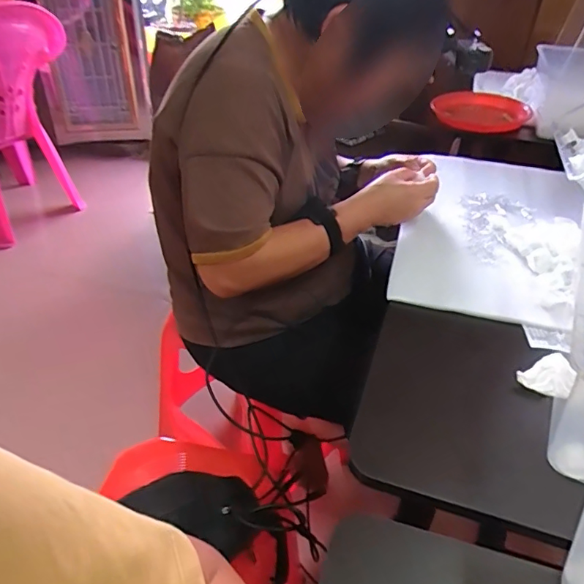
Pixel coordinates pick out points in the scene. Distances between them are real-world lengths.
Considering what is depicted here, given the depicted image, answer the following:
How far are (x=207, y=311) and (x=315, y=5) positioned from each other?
1.579ft

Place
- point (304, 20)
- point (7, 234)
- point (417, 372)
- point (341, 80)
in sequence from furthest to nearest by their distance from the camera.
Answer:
point (7, 234)
point (341, 80)
point (304, 20)
point (417, 372)

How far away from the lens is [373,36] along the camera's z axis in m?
0.75

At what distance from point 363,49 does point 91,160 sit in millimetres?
2031

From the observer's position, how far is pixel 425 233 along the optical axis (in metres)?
0.78

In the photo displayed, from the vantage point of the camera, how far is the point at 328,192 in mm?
830

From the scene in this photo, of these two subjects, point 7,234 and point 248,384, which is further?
point 7,234

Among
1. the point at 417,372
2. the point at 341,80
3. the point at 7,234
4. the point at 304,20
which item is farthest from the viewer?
the point at 7,234

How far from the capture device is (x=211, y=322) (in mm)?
807

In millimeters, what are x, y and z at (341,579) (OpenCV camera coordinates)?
(37, 214, 373)

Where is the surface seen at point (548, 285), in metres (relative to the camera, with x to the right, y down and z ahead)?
(0.337, -0.008, 0.658)

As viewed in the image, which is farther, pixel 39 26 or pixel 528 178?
pixel 39 26

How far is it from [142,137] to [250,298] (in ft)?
6.96

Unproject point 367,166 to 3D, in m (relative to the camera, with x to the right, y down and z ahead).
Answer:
(0.135, -0.226, 0.903)

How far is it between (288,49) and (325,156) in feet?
0.70

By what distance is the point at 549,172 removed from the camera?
990 mm

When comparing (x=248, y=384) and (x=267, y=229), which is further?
(x=248, y=384)

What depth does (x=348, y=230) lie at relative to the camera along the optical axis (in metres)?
0.71

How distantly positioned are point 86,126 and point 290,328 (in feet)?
6.95

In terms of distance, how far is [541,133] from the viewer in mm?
1215

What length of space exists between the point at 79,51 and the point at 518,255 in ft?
6.88

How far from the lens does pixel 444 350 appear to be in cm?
58.3

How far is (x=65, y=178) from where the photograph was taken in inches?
77.53
